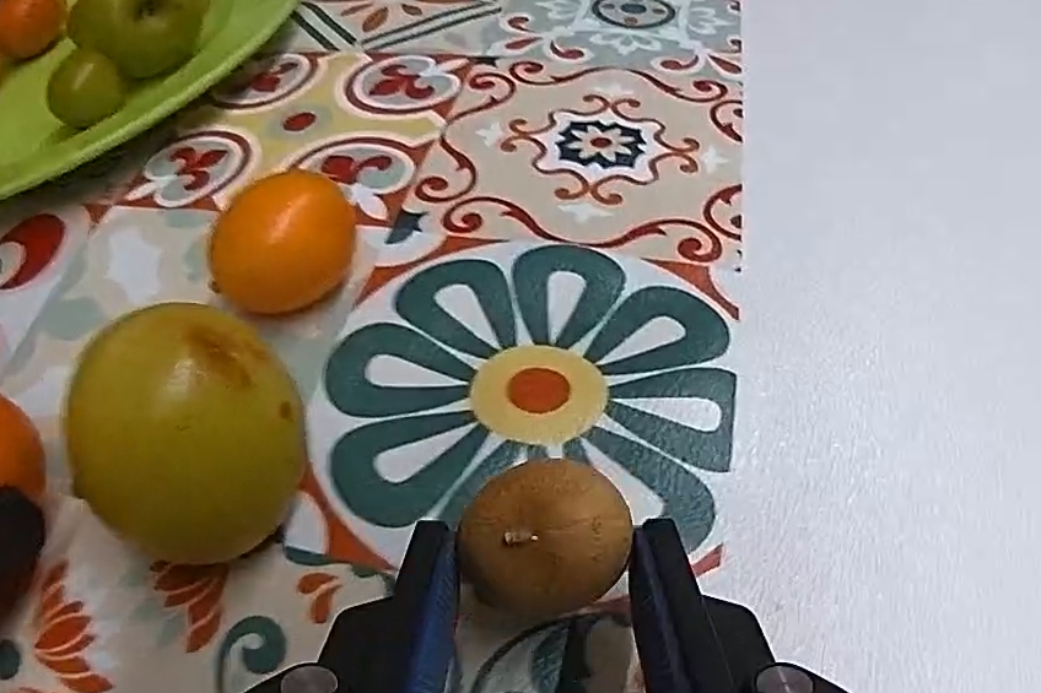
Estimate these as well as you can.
**A person faces the camera. To push the large yellow-green fruit @ (181, 416) toward the small brown fruit @ (543, 537), which way should they slide it, their right or left?
[1] left [2] right**
1

**If a printer prints this photo starting from its top edge, which of the large yellow-green fruit @ (181, 416) or the small brown fruit @ (543, 537) gets printed first?
[1] the small brown fruit [2] the large yellow-green fruit**
2

**The large yellow-green fruit @ (181, 416) never gets reached by a sideways scan starting at the image centre if the scan goes which way, right or left?
[1] left [2] right**
2

